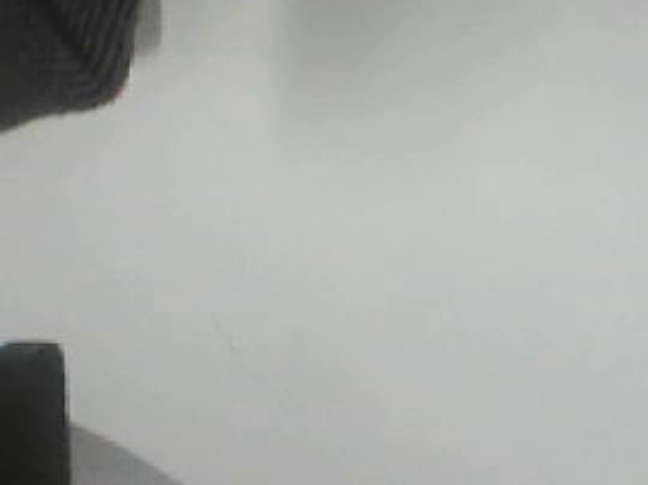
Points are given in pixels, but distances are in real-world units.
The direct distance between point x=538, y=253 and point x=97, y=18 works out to 8.3 centimeters.
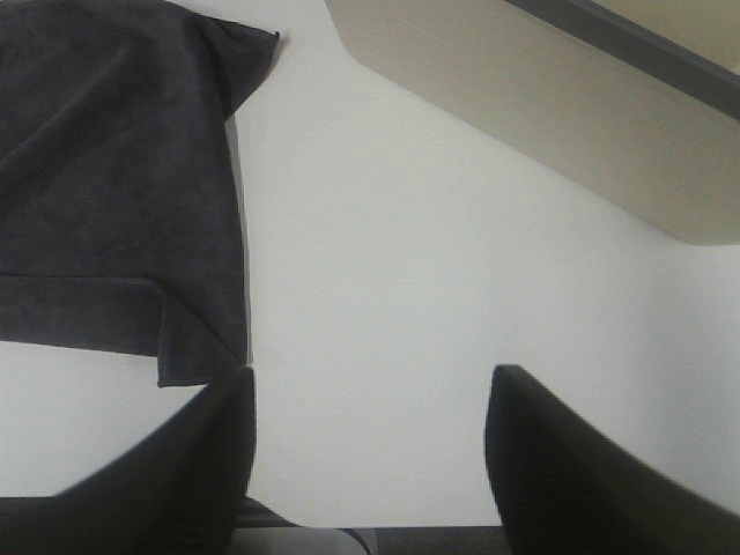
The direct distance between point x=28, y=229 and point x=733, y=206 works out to 46.3 centimeters.
